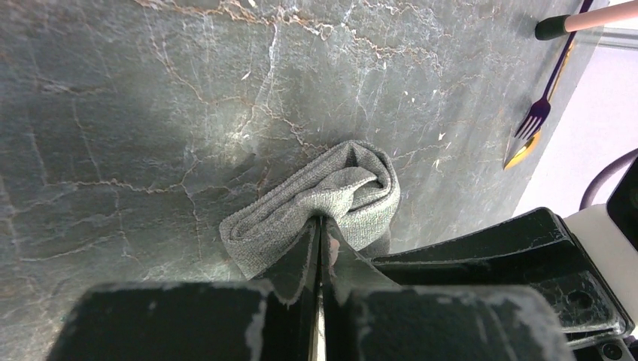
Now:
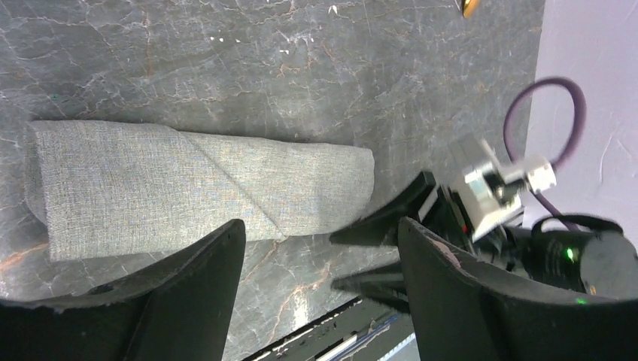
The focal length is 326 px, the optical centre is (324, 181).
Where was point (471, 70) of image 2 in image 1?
[486, 215]
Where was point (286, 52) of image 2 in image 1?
hidden
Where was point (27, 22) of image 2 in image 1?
[76, 191]
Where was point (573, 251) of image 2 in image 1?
out of view
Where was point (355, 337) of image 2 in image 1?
out of view
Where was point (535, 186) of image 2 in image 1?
moved
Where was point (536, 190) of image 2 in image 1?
moved
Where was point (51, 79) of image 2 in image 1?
[72, 288]
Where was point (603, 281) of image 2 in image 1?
out of view
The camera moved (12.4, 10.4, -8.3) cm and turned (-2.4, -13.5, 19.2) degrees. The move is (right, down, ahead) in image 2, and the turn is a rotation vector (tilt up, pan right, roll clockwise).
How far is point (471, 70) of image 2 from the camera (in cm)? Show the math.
Match in image 1: (486, 215)
Lens distortion: small
Without the rotation = (486, 215) rotated by (2.4, 13.5, -19.2) degrees = (596, 127)
Parallax in x = 596 - 471 = 125 px
Pixels from centre = 596 - 324 = 272 px
Depth = (focal length * move right - pixels from centre * move ahead) / parallax = (326 * 12.4 - 272 * (-8.3)) / 125 = (4042.4 - (-2257.6)) / 125 = 6300 / 125 = 50.4 cm
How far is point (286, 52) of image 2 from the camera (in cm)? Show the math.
Match in image 1: hidden, so can't triangulate
Depth by eye: about 28.7 cm
